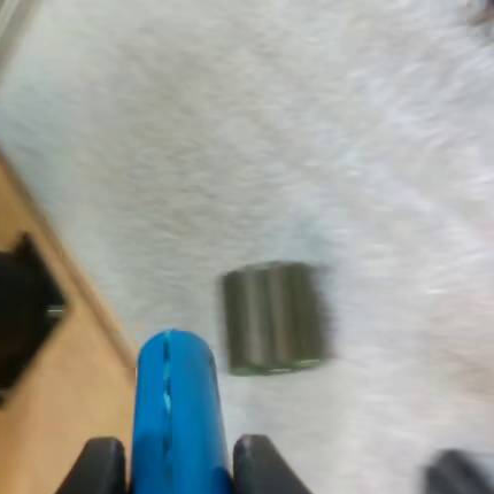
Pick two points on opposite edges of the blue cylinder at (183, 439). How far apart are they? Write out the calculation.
Actual size ≈ 1.5 cm
Edges: (133, 440), (224, 439)
Size in pixels = sqrt((224 - 133)^2 + (440 - 439)^2) = 91 px
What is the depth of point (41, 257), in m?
0.448
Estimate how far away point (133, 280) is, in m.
0.384
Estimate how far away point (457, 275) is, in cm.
25.9
